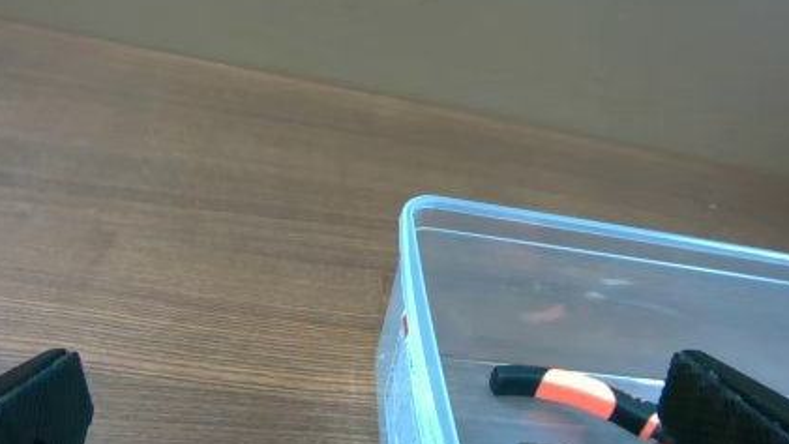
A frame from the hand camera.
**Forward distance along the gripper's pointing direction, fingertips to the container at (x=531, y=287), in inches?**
7.5 in

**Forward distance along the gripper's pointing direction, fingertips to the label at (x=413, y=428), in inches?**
3.3 in

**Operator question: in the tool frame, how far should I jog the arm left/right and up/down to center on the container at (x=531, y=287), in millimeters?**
Right 81 mm, then down 128 mm

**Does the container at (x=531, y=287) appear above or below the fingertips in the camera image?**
Above

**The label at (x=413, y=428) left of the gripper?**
No

